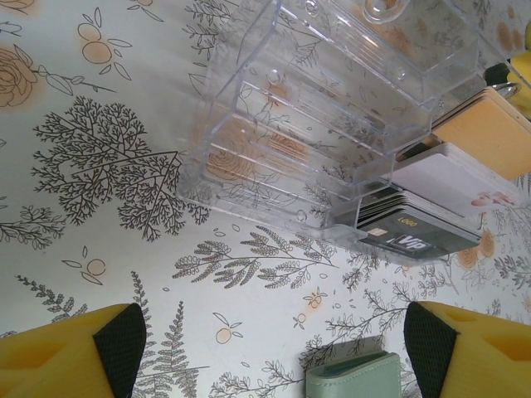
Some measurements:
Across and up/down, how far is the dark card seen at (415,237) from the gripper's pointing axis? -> Right: 0.09 m, down: 0.04 m.
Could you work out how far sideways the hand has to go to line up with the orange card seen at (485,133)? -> Right: 0.12 m.
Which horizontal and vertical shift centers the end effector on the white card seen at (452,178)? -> Right: 0.10 m, up: 0.00 m.
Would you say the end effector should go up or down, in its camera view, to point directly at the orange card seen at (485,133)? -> Up.
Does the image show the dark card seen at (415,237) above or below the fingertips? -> Above.
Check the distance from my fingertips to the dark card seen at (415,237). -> 0.15 m.
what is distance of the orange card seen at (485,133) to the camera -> 0.17 m.
